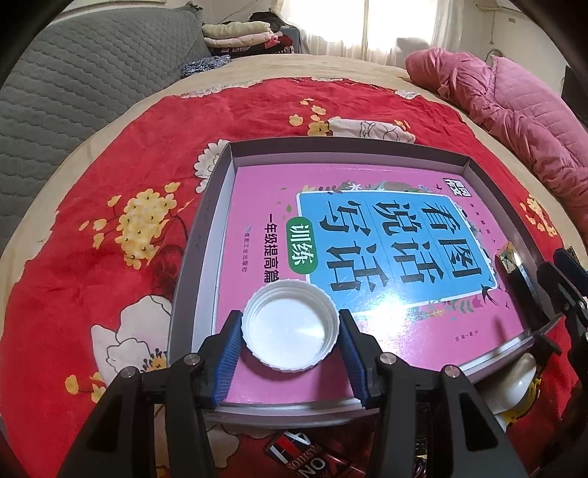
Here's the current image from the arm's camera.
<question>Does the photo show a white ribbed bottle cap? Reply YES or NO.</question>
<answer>YES</answer>
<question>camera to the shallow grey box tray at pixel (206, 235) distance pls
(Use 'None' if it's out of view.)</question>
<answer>Around 14.8 cm</answer>
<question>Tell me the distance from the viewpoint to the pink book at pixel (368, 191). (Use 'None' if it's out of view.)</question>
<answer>Around 19.6 cm</answer>
